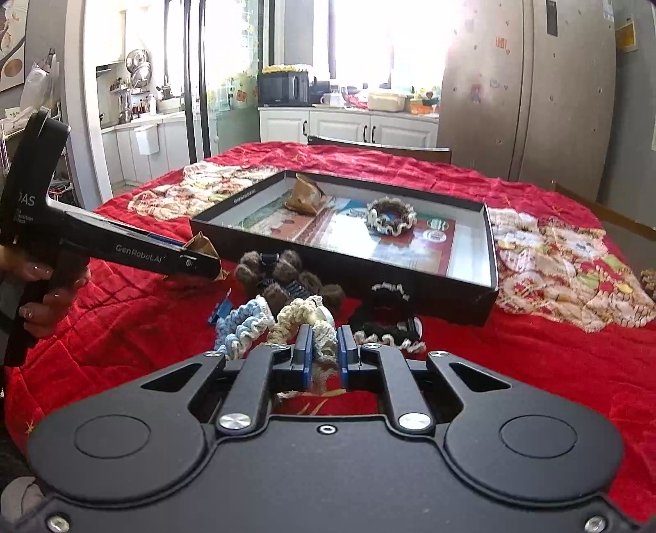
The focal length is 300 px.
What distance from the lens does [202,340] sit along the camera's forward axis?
0.716 feet

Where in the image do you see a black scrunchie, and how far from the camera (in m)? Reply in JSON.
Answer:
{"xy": [388, 314], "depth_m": 0.236}

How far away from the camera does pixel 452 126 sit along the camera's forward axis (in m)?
1.289

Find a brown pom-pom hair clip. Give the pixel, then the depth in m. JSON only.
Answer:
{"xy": [287, 273], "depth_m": 0.245}

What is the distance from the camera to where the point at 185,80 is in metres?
1.573

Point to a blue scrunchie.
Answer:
(242, 328)

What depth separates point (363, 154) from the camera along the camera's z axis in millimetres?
699

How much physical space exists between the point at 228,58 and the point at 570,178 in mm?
2352

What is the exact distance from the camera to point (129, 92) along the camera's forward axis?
113.13 inches

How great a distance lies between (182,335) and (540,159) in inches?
61.14

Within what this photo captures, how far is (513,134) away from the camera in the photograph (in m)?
1.158

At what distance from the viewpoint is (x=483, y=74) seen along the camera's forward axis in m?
1.092

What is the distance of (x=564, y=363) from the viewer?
185mm

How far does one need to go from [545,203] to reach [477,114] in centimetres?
92.9

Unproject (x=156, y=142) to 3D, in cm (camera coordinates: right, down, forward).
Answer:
(-166.6, -113.5, 250.8)

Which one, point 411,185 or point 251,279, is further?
point 411,185

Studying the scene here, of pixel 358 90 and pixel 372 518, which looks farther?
pixel 358 90

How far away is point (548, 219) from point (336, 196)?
0.378m

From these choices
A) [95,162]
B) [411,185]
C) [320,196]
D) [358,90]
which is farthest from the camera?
[358,90]

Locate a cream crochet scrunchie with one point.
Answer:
(306, 318)

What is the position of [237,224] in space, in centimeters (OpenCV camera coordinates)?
(-11.4, -4.3, 38.1)
